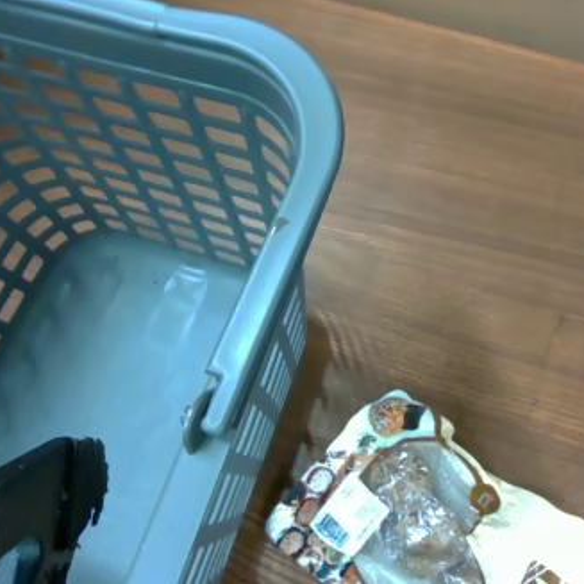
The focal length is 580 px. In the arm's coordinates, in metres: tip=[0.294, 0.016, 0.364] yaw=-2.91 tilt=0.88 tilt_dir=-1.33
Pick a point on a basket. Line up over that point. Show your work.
Basket: at (75, 136)
Where the gripper would land: (383, 512)
Offset right in the image ≈ -0.200 m
Offset up in the image ≈ 0.220 m
Image right, in the arm's axes = (cos(yaw), sin(yaw)) = (cos(-2.91), sin(-2.91)) = (-0.973, -0.230)
Image up, in the arm's axes = (-sin(yaw), cos(yaw)) = (0.230, -0.973)
Move = offset right × image right + offset up × image up = -0.200 × (-0.973, -0.230) + 0.220 × (0.230, -0.973) = (0.245, -0.168) m
Target = tip + move = (0.294, 0.016) + (0.245, -0.168) = (0.539, -0.152) m
Length of the move = √(0.245² + (-0.168)²) = 0.297 m
Already lined up (within 0.02 m)? 0.297 ≥ 0.02, so no
